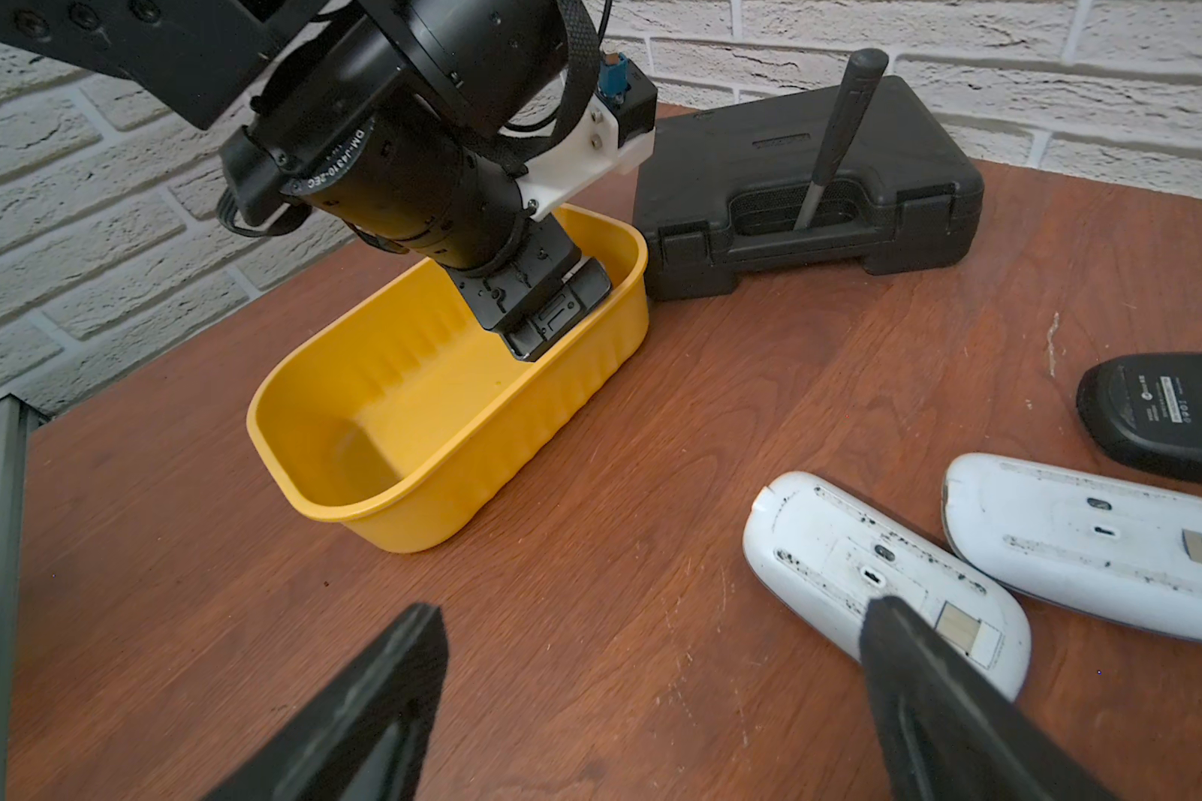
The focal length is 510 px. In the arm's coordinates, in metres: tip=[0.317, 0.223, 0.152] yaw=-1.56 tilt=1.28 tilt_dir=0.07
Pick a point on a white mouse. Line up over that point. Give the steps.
White mouse: at (833, 555)
Spot straight below the gripper: (728, 778)
Gap right in the image ~ 0.054 m
Gap up in the image ~ 0.067 m
Image right, in the arm's axes = (cos(yaw), sin(yaw)) = (cos(-1.56), sin(-1.56)) = (0.011, -1.000)
Image up, in the arm's axes = (-sin(yaw), cos(yaw)) = (1.000, 0.011)
Move = gap right * image right + gap up * image up = 0.054 * (0.011, -1.000) + 0.067 * (1.000, 0.011) = (0.068, -0.053) m
Goal = tip + move = (0.317, 0.223) + (0.068, -0.053) = (0.385, 0.170) m
Distance to move = sqrt(0.068**2 + (-0.053)**2) = 0.086 m
Already lined up (within 0.02 m)? 0.086 >= 0.02, so no
